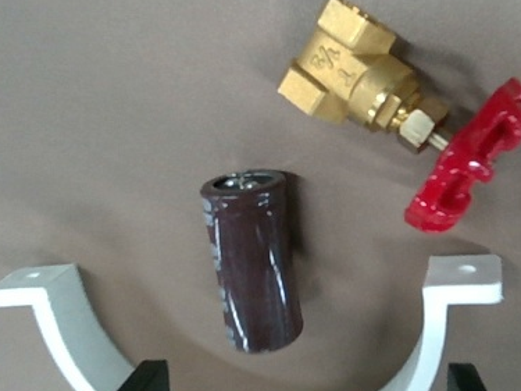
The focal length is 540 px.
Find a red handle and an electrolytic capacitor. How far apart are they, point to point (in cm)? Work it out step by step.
Red handle: pixel (457, 173), depth ≈ 14.3 cm
Electrolytic capacitor: pixel (250, 258), depth ≈ 18.5 cm
Gap across the image ≈ 6.8 cm
Depth gap = 18.5 − 14.3 = 4.2 cm
Distance = √(gap across the image² + depth gap²) = √(6.8² + 4.2²) = 8.0 cm
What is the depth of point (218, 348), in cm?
23.3
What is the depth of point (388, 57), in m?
0.164
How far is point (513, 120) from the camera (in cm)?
14.1
